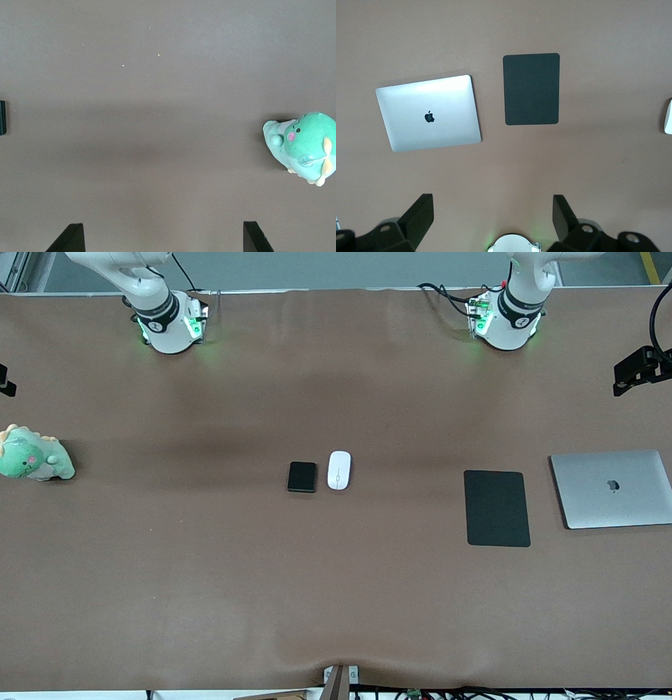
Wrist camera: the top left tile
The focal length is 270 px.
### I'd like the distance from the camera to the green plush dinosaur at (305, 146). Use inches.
18.0 inches

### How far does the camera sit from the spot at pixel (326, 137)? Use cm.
44.2 centimeters

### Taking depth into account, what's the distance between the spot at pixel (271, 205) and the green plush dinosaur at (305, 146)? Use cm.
26.5 centimeters

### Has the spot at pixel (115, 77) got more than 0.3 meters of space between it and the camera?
Yes

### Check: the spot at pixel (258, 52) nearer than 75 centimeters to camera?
Yes

